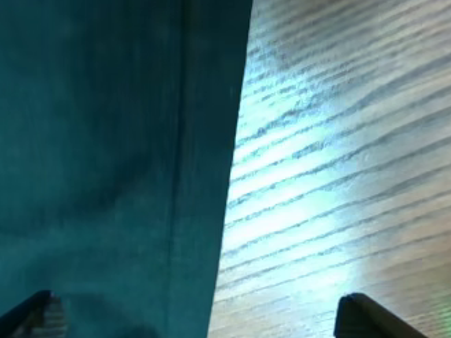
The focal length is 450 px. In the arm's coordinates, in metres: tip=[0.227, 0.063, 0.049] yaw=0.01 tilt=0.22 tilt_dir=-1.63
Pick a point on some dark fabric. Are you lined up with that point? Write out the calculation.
Dark fabric: at (6, 44)
Spot straight below the gripper: (202, 152)
Error right in the picture ≈ -0.054 m
Error up in the picture ≈ 0.036 m
Picture right, in the arm's axes = (cos(yaw), sin(yaw)) = (cos(0.01), sin(0.01)) = (1.000, 0.010)
Picture up, in the arm's axes = (-sin(yaw), cos(yaw)) = (-0.010, 1.000)
Move = error right · picture right + error up · picture up = -0.054 · (1.000, 0.010) + 0.036 · (-0.010, 1.000) = (-0.054, 0.035) m
New position = tip + move = (0.227, 0.063) + (-0.054, 0.035) = (0.173, 0.098) m
Length of the move = √((-0.054)² + 0.035²) = 0.064 m
Lined up (within 0.02 m)? 0.064 ≥ 0.02, so no
